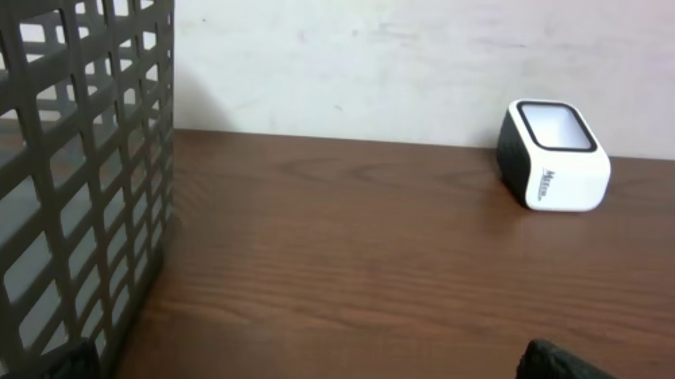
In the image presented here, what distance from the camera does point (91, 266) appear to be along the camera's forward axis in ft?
0.673

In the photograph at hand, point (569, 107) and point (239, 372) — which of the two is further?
point (569, 107)

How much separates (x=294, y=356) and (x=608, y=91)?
0.555m

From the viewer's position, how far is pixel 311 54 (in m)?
0.577

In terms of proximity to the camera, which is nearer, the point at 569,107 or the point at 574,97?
the point at 569,107

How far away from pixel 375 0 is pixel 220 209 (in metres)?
0.318

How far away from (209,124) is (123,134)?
15.69 inches

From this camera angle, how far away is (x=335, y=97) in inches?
23.85

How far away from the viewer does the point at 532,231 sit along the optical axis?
0.460 m

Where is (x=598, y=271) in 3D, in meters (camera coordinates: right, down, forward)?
(0.236, 0.075, 0.409)

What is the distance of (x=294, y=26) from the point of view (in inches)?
22.07

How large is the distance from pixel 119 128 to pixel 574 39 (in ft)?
1.843

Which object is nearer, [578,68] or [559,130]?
[559,130]

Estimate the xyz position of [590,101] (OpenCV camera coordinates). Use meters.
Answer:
(0.338, -0.117, 0.615)

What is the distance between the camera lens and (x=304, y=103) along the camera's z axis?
609 mm

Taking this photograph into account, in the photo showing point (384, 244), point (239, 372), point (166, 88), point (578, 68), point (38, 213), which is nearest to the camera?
point (38, 213)

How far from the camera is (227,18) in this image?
0.554 meters

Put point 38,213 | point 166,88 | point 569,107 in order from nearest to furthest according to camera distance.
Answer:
point 38,213 → point 166,88 → point 569,107

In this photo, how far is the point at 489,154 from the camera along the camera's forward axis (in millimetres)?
628

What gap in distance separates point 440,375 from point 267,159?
349 millimetres

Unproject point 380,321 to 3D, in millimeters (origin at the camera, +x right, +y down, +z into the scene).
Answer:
(32, 101, 332)

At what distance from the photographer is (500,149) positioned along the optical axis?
56.8cm

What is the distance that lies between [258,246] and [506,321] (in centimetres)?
21.8
